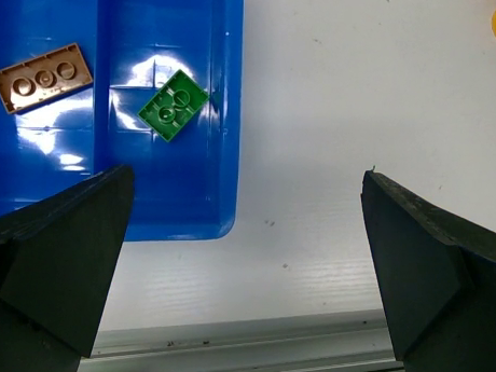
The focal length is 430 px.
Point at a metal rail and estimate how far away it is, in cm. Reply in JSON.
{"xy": [240, 343], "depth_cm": 35.8}
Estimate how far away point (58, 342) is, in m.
0.098
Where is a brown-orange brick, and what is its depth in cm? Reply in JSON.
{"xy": [41, 77], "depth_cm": 30.9}
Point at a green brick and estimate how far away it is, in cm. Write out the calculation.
Pixel: (173, 105)
Edges: (152, 129), (195, 83)
Span in pixels = √((195 − 152)² + (129 − 83)²) = 63 px
Physical span ≈ 4.8 cm
Distance from the camera = focal length × physical span / span in pixels = 430 × 4.8 / 63 = 32.8 cm
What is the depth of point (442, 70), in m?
0.392
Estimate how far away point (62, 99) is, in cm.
31.9
